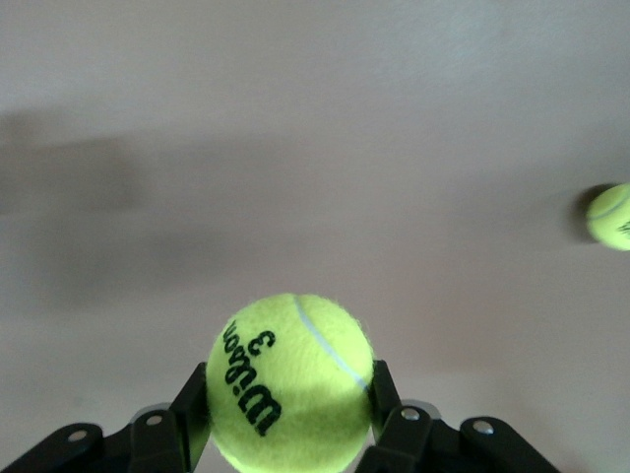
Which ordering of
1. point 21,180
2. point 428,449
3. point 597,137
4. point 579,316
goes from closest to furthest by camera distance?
point 428,449 < point 597,137 < point 21,180 < point 579,316

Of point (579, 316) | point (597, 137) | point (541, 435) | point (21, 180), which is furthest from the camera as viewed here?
point (541, 435)

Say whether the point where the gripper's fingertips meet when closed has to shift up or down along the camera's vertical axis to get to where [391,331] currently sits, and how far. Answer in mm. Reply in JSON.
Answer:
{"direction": "down", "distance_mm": 58}

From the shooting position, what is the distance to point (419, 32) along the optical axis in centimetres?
36.2

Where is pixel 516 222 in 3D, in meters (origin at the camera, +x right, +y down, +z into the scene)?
(0.224, -0.018, 0.427)

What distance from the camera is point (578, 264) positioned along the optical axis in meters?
0.444

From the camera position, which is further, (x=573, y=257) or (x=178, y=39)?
(x=573, y=257)

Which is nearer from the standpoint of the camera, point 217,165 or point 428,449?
point 428,449

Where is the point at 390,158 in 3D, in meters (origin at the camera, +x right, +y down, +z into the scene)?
(0.077, -0.085, 0.404)

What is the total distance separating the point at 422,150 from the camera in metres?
0.401

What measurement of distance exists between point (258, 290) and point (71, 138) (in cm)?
26.2

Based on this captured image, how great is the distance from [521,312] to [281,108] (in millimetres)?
374

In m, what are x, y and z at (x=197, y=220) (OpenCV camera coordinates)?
(-0.136, -0.020, 0.432)

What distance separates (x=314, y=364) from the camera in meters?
0.124

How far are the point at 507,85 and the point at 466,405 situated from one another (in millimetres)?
409

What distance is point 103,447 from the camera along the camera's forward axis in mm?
106

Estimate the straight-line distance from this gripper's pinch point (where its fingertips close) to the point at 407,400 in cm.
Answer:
41.2

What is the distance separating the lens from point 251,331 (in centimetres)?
13.2

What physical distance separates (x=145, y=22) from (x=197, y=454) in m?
0.386

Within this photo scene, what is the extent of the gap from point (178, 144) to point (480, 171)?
324mm

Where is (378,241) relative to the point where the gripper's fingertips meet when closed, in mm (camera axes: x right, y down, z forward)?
(81, -55, 274)

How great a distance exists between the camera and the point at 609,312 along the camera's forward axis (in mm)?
466

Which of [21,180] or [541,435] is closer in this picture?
[21,180]

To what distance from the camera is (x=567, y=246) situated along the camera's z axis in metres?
0.436

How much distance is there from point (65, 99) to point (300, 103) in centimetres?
24.2

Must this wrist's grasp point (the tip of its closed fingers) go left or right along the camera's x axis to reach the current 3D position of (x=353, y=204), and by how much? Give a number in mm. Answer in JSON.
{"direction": "right", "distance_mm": 51}

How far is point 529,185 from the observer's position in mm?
412
